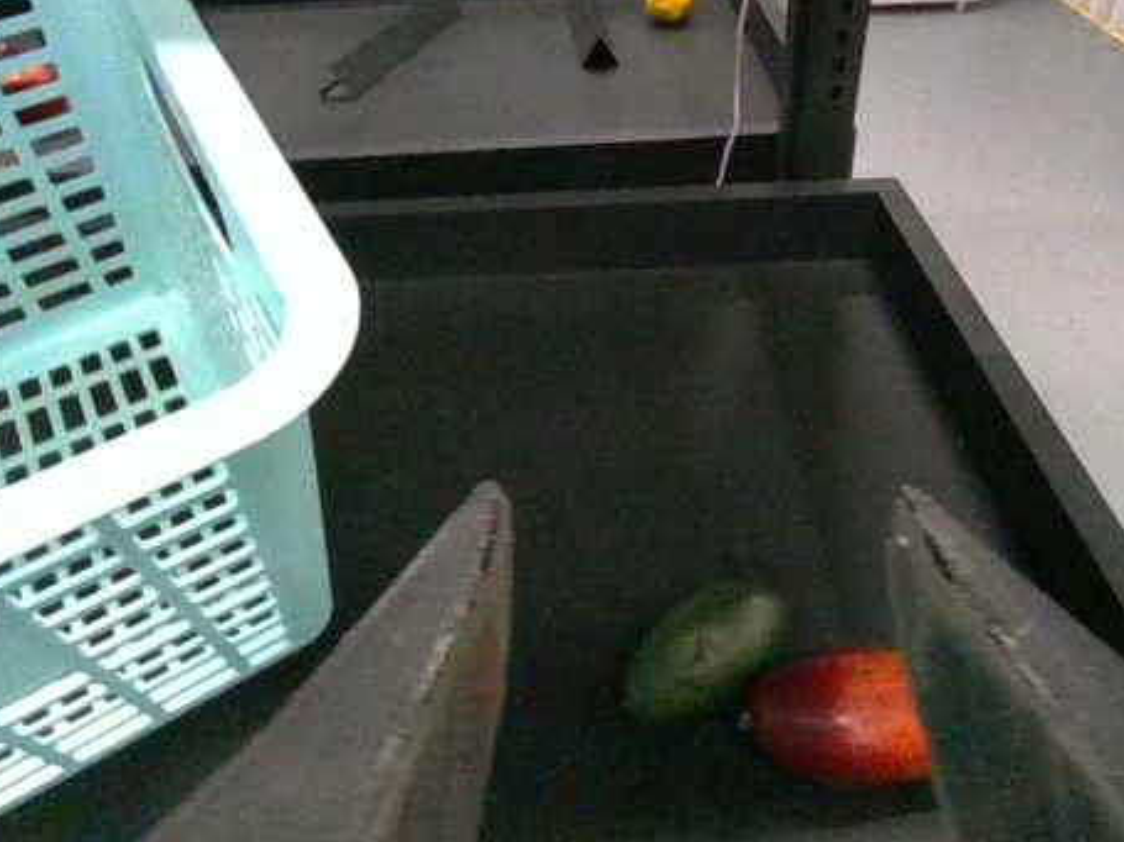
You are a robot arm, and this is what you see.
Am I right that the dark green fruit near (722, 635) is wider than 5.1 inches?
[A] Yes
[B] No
B
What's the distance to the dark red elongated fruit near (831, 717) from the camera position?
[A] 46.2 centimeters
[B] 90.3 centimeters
A
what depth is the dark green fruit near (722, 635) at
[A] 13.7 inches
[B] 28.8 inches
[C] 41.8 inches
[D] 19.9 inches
D
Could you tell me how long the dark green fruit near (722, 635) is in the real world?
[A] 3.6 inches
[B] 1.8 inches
A
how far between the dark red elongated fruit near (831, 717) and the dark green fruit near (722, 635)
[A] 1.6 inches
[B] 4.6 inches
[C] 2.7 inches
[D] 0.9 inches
C
